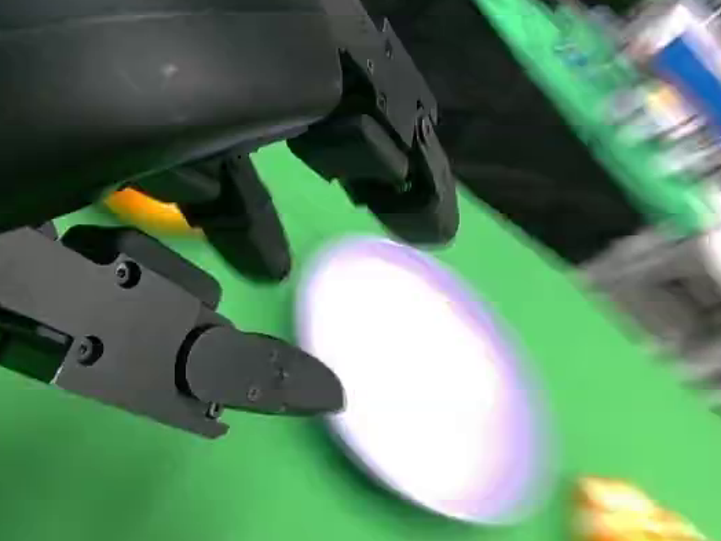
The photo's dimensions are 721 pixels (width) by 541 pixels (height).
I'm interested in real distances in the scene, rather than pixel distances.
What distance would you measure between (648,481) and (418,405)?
0.810ft

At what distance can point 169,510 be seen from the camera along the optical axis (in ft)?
0.73

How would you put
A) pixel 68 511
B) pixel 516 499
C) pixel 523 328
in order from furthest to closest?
1. pixel 523 328
2. pixel 516 499
3. pixel 68 511

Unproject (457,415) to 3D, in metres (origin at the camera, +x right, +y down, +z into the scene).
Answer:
(0.063, 0.094, 0.355)

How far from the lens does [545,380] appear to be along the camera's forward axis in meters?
0.45

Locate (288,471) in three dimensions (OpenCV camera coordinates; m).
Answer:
(-0.035, 0.098, 0.264)

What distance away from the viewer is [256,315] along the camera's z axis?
308 millimetres

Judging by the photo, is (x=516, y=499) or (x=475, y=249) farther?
(x=475, y=249)

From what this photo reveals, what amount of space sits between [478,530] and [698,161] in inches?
37.28

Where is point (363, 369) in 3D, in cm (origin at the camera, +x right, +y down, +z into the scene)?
(0.2, 6.0, 32.9)

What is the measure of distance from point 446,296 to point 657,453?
0.25m

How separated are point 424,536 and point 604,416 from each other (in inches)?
9.94

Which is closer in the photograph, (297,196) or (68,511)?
(68,511)

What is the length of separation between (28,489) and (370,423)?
17.0 centimetres

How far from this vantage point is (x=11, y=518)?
0.19m

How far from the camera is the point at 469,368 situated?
1.284ft

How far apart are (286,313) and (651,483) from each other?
1.134ft

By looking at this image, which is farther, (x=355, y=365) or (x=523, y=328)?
(x=523, y=328)

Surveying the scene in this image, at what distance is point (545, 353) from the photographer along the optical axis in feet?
1.55

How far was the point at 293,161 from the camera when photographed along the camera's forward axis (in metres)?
0.42

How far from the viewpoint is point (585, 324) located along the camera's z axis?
55.5 cm

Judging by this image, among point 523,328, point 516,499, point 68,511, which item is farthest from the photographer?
point 523,328

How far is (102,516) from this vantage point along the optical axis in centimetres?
20.5
